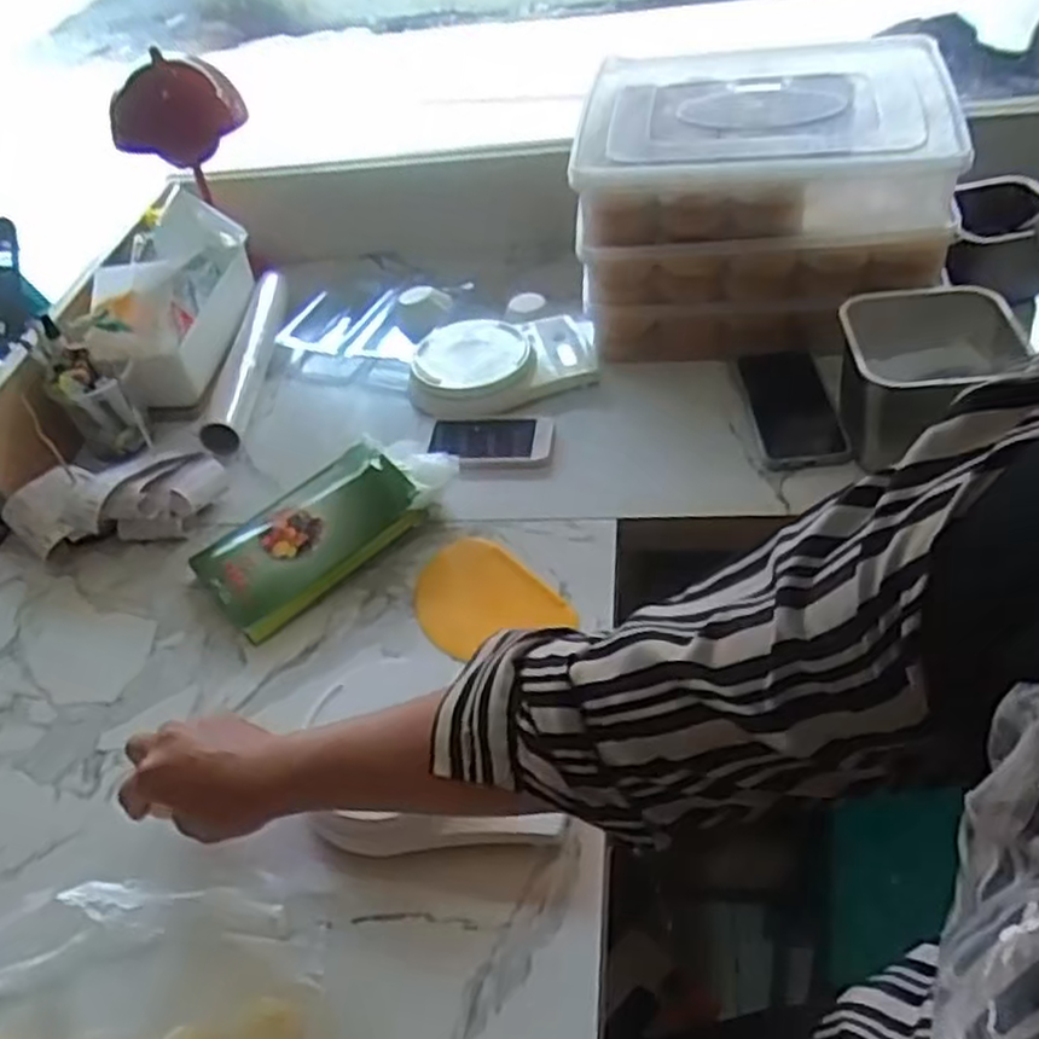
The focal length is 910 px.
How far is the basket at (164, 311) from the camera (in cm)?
102.7
